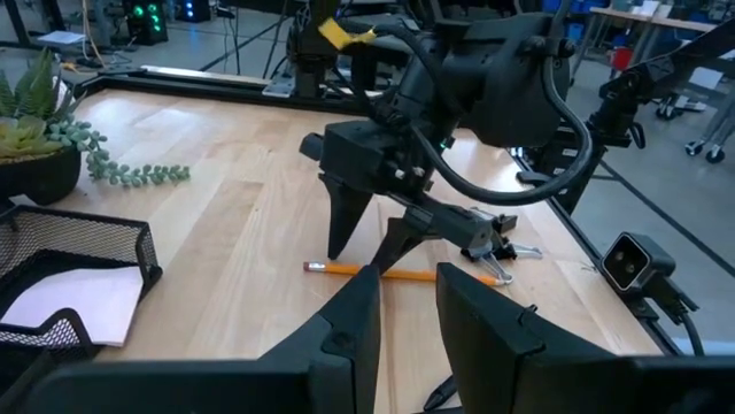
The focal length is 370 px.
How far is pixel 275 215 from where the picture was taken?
1.326 ft

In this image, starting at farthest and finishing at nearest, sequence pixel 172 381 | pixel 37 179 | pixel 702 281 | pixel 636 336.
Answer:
1. pixel 702 281
2. pixel 37 179
3. pixel 636 336
4. pixel 172 381

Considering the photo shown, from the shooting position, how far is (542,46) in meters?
0.211

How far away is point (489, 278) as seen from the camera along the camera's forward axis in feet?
1.166

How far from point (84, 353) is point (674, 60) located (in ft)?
2.782

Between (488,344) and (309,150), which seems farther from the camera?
(309,150)

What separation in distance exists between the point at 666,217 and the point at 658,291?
254.7 centimetres

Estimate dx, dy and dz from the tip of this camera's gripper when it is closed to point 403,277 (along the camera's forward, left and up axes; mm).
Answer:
(234, -20, -43)

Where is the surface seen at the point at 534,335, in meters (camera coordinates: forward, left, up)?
(0.064, -0.028, -0.021)

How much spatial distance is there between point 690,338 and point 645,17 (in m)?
4.824

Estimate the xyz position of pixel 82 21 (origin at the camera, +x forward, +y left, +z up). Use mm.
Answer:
(3800, 2981, 1957)

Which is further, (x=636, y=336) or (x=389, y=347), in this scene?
(x=636, y=336)

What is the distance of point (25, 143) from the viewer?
331 millimetres

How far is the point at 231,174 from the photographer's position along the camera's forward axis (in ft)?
1.535

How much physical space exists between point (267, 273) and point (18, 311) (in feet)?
0.556

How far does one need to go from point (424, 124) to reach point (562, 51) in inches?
3.92

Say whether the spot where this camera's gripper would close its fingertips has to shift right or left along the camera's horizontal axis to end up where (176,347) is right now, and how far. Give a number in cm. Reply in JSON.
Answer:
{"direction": "left", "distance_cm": 14.5}

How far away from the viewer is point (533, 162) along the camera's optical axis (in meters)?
0.757

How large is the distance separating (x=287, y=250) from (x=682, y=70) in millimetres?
692

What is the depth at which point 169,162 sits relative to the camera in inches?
18.68

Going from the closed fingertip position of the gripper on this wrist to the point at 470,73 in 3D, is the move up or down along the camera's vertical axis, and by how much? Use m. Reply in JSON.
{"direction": "up", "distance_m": 0.103}

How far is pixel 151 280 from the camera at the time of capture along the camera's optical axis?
0.298 m

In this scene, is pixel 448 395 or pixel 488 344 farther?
pixel 448 395

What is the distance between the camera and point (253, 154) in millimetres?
521

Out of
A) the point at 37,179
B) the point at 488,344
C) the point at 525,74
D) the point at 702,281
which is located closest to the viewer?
the point at 488,344

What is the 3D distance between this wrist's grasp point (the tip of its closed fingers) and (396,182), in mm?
173

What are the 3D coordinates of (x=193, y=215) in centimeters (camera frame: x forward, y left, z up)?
(38.7, 18.5, -0.5)
